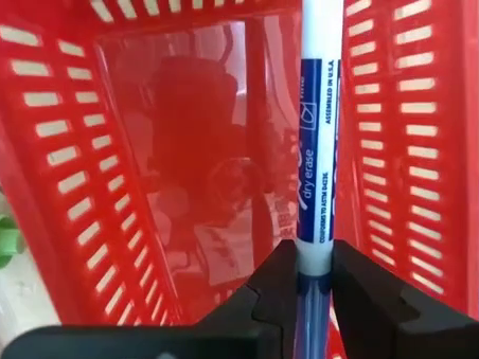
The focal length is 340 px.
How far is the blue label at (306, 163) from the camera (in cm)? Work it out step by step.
Physical size: about 4.7 cm
Opposite edges: (304, 239), (311, 59)
Size in pixels = sqrt((311 - 304)^2 + (239 - 59)^2) = 180 px
Depth = focal length * physical size / size in pixels = 340 * 4.7 / 180 = 8.9 cm
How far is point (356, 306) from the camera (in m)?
0.078
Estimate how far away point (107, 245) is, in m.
0.100
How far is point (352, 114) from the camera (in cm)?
13.9
